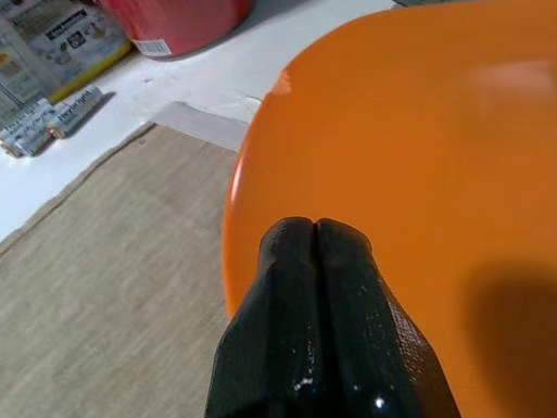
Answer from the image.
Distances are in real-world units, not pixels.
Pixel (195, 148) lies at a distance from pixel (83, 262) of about 3.3 inches.
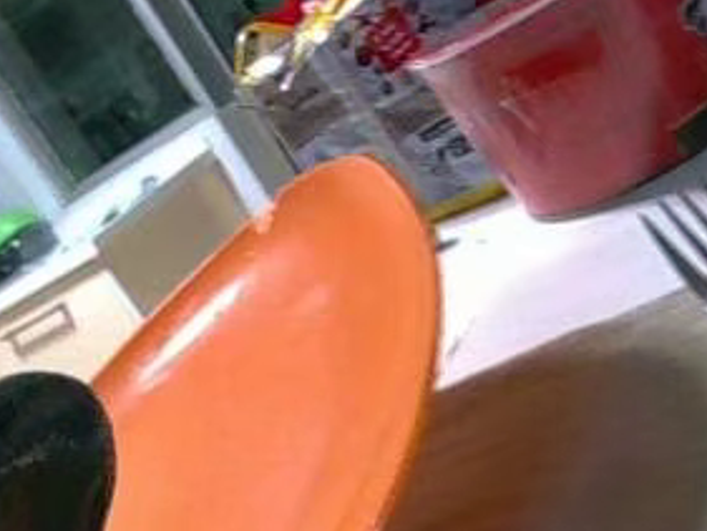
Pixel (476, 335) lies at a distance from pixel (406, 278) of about 4.5 inches.
